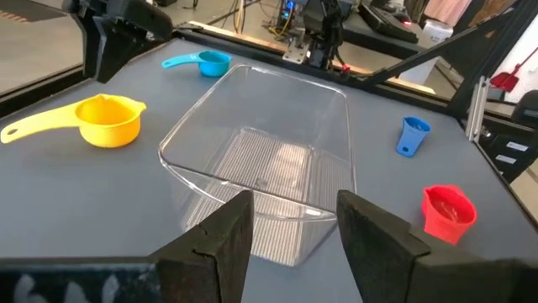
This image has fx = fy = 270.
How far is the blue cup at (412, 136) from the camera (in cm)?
45.8
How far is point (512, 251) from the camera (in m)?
0.340
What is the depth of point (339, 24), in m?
0.598
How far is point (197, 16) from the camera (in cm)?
369.6
